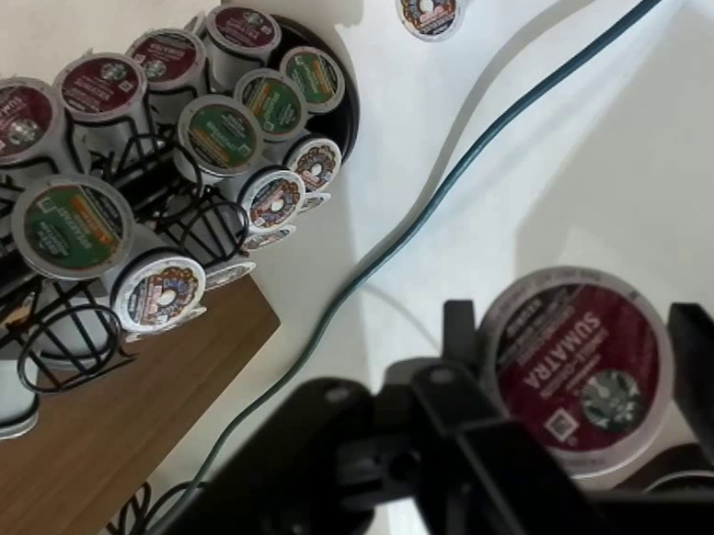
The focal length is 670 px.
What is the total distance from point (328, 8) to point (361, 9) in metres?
0.027

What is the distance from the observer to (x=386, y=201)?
0.584 metres

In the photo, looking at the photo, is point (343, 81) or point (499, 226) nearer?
point (343, 81)

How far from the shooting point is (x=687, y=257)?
0.498 metres

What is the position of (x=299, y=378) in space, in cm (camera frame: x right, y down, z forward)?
(-6.0, 12.0, 74.4)

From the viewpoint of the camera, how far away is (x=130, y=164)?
1.292 ft

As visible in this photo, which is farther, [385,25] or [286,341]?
[286,341]

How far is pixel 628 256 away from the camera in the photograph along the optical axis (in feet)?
1.697

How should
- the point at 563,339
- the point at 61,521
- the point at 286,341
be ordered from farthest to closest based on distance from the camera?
the point at 286,341 → the point at 61,521 → the point at 563,339

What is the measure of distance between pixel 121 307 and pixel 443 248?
0.303m

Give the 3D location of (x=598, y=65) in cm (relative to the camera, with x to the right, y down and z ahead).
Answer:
(16.9, -14.2, 45.7)

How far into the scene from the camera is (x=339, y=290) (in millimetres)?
655

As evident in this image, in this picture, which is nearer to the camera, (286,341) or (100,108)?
(100,108)

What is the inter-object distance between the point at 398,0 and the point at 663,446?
45.5 centimetres

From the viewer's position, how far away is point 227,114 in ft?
1.356

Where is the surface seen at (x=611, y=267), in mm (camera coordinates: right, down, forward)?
(207, 0, 529)

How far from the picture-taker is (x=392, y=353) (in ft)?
2.208

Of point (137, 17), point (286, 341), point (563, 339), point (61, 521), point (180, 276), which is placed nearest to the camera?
point (563, 339)

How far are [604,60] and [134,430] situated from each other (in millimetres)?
445

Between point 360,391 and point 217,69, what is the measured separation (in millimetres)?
397

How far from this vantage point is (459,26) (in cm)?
48.4

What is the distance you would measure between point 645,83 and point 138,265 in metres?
0.346

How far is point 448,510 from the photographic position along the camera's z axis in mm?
104
